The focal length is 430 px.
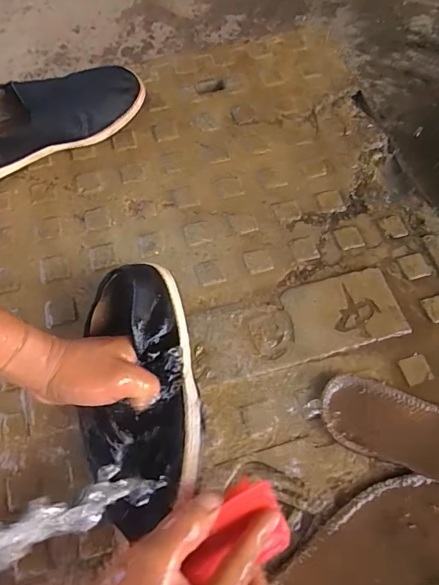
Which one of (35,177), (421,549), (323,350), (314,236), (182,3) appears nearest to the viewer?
(421,549)

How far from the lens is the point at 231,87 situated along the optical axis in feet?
1.905

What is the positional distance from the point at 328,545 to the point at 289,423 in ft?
0.331

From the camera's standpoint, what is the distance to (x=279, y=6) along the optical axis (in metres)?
1.114

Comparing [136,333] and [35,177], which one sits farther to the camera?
[35,177]

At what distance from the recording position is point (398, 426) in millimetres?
379

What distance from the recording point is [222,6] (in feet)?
3.735

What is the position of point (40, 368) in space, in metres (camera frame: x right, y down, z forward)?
(-0.138, 0.058, 0.326)

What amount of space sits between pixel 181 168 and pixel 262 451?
1.127 ft

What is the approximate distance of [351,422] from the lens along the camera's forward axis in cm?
38.2

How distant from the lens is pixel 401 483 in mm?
358

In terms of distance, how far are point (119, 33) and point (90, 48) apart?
0.087 metres

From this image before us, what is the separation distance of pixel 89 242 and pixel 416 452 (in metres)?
0.394

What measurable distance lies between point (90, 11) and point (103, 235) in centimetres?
101.1

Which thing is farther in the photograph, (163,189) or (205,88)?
(205,88)

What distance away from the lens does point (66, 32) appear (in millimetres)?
1119

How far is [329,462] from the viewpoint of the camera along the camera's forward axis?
1.225 feet

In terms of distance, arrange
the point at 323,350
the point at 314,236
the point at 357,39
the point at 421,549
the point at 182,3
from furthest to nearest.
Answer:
1. the point at 182,3
2. the point at 357,39
3. the point at 314,236
4. the point at 323,350
5. the point at 421,549

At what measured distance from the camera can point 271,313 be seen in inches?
17.31

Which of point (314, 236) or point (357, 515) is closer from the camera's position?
point (357, 515)

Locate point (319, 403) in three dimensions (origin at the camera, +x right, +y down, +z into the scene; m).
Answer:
(0.093, 0.103, 0.393)

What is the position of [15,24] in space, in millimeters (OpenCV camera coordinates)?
(-541, -712, 1155)

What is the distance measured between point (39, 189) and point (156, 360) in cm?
29.0
